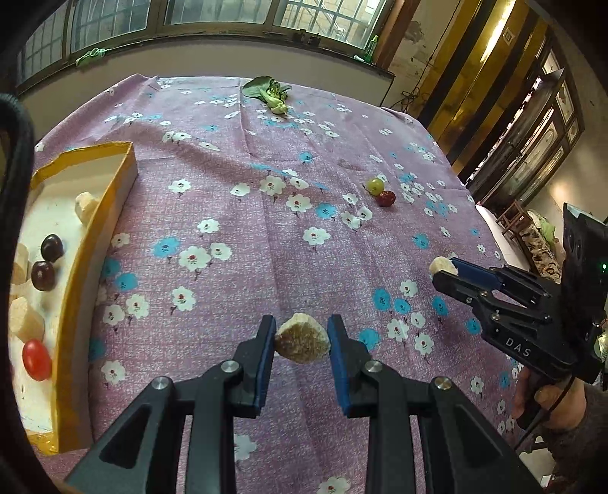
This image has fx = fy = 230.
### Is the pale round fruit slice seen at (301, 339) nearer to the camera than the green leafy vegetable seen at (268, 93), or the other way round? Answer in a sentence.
For the green leafy vegetable seen at (268, 93) versus the pale round fruit slice seen at (301, 339), closer to the camera is the pale round fruit slice.

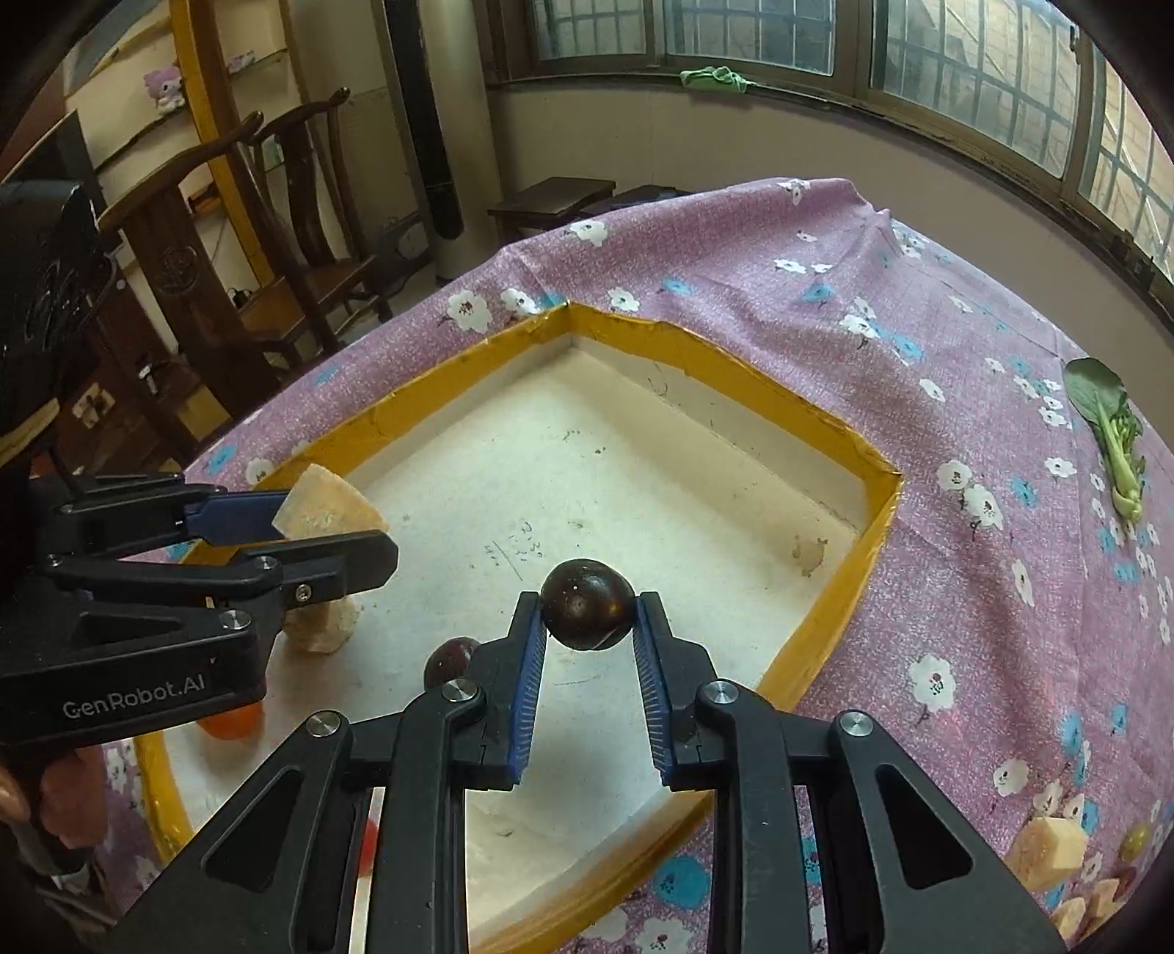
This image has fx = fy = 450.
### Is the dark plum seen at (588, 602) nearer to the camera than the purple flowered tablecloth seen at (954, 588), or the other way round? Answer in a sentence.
For the purple flowered tablecloth seen at (954, 588) versus the dark plum seen at (588, 602), closer to the camera is the dark plum.

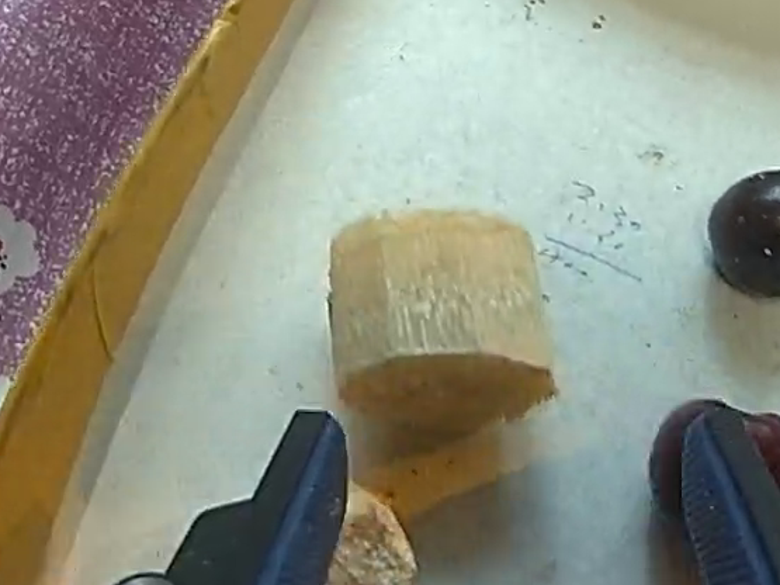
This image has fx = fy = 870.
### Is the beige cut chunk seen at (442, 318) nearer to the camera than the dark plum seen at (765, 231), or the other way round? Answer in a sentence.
For the dark plum seen at (765, 231) versus the beige cut chunk seen at (442, 318), closer to the camera is the beige cut chunk.

